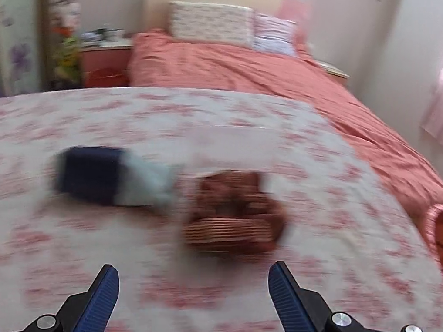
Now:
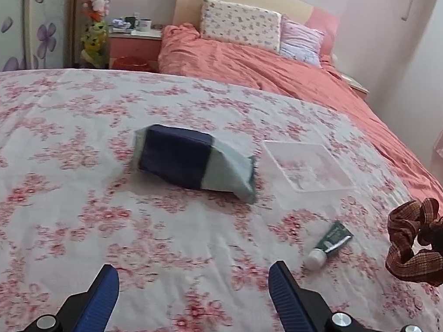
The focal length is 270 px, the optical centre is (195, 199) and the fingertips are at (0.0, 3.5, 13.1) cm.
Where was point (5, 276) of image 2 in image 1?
out of view
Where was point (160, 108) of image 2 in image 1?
[96, 125]
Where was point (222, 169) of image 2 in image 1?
[134, 183]
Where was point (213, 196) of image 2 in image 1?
[128, 211]
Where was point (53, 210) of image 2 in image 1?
out of view
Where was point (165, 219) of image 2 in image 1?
[82, 239]
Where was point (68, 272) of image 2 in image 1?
out of view
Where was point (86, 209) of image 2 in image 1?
[14, 235]
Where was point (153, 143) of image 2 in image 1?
[73, 166]
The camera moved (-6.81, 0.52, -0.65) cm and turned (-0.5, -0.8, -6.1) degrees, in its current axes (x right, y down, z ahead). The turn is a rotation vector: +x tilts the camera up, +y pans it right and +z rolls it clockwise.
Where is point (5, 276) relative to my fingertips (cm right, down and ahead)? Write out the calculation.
Match in image 1: out of view, so can't triangulate
Depth: about 14.4 cm
Right of the camera: about -12.9 cm
Down from the camera: about 5.3 cm
Offset = (right, down, depth) - fingertips = (-12.9, 5.3, 14.4) - (0.0, 3.5, 13.1) = (-12.9, 1.8, 1.3) cm
Is that point where the fingertips would close? no
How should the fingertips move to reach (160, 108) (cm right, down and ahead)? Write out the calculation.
Match in image 1: (96, 125)
Lens distortion: too large to triangulate
Depth: about 33.3 cm
Right of the camera: about -4.5 cm
Down from the camera: about -11.7 cm
Offset = (right, down, depth) - fingertips = (-4.5, -11.7, 33.3) - (0.0, 3.5, 13.1) = (-4.5, -15.2, 20.2) cm
Is that point where the fingertips would close? no
